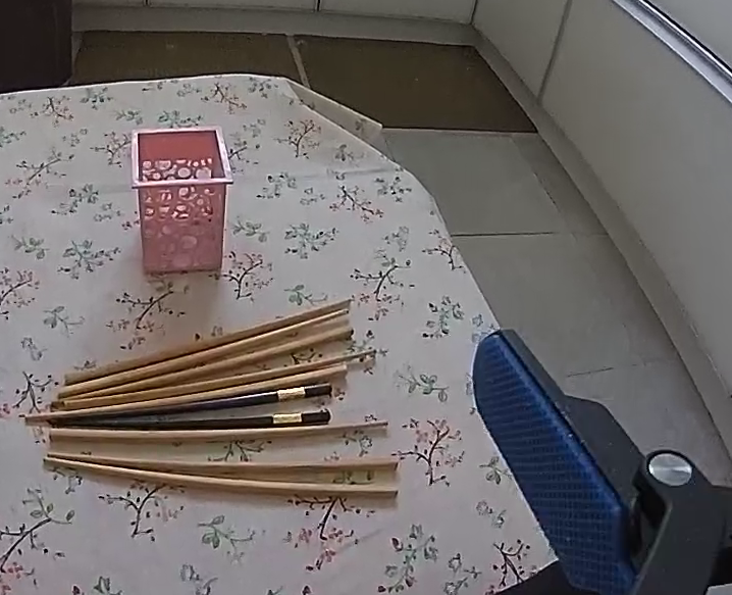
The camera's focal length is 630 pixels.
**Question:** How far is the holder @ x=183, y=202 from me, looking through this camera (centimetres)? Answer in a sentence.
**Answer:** Along the camera's viewing axis, the holder @ x=183, y=202 is 46.5 cm out.

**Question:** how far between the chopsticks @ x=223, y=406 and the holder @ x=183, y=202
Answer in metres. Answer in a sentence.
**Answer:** The segment joining the chopsticks @ x=223, y=406 and the holder @ x=183, y=202 has a length of 0.160 m.

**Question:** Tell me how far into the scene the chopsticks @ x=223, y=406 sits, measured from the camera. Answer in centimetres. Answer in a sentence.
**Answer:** The z-distance from the camera to the chopsticks @ x=223, y=406 is 44.3 cm.

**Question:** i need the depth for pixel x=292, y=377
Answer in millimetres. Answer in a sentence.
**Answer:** The depth of pixel x=292, y=377 is 470 mm.

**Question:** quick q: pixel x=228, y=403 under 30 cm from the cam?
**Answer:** no

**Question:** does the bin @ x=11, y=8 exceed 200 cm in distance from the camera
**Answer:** no

